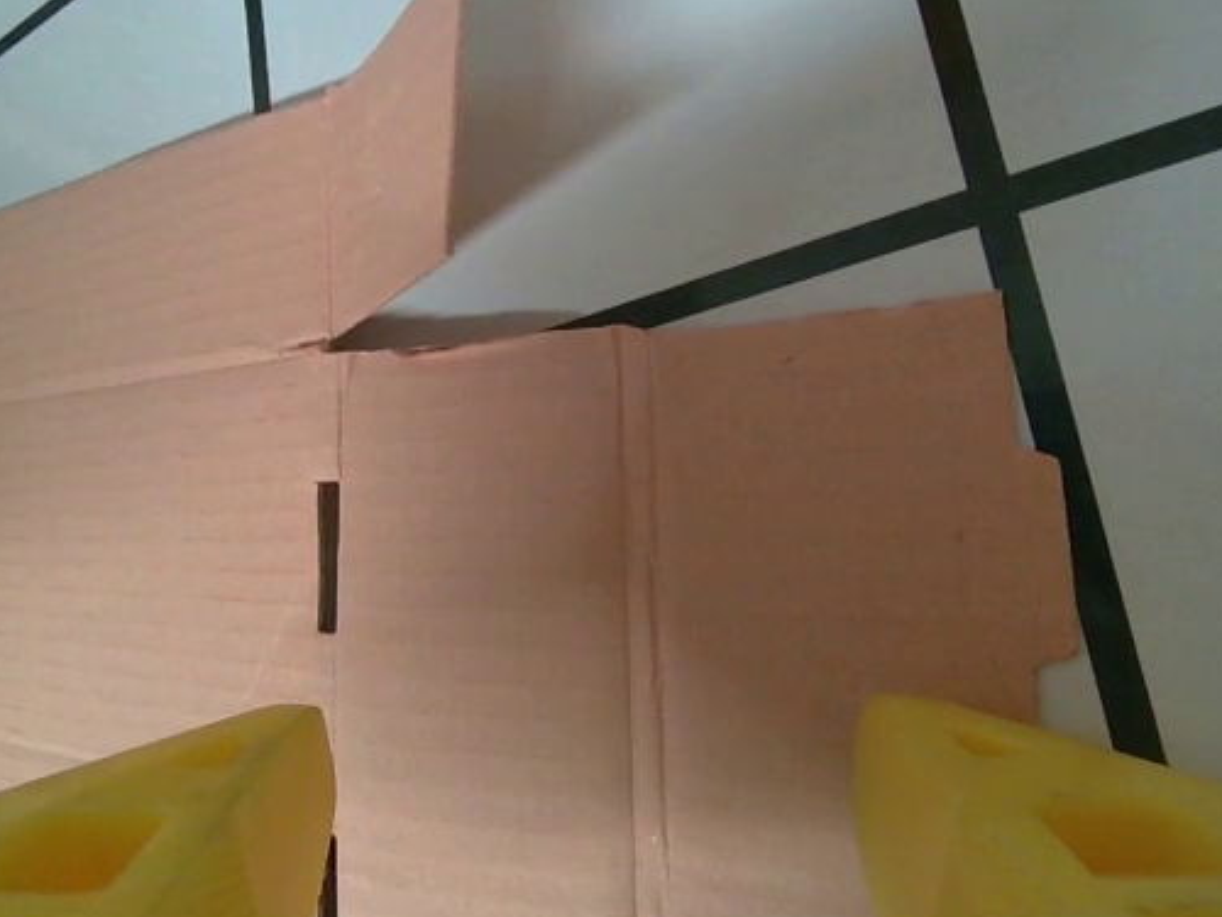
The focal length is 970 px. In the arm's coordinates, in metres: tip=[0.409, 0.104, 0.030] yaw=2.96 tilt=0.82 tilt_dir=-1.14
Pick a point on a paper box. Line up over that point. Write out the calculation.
Paper box: at (590, 583)
Going straight down, the gripper lands at: (673, 727)
Gap right in the image ≈ -0.010 m
Gap up in the image ≈ 0.015 m
Image right, in the arm's axes = (cos(yaw), sin(yaw)) = (cos(2.96), sin(2.96)) = (-0.984, 0.181)
Image up, in the arm's axes = (-sin(yaw), cos(yaw)) = (-0.181, -0.984)
Move = gap right × image right + gap up × image up = -0.010 × (-0.984, 0.181) + 0.015 × (-0.181, -0.984) = (0.007, -0.017) m
Goal = tip + move = (0.409, 0.104) + (0.007, -0.017) = (0.416, 0.087) m
Length of the move = √(0.007² + (-0.017)²) = 0.018 m
Lined up already (within 0.02 m)? 0.018 < 0.02, so yes
